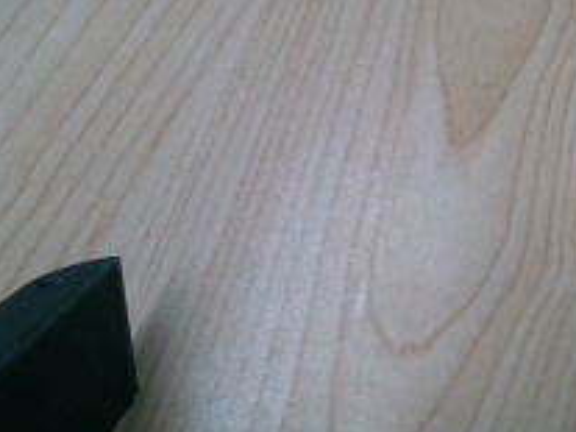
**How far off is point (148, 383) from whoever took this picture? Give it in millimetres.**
104 mm

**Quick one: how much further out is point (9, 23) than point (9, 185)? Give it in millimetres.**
22 mm

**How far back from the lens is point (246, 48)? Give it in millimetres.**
138 mm

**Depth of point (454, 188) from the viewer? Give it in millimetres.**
116 mm

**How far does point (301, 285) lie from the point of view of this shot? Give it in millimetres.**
110 mm

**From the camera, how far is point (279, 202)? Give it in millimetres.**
118 mm

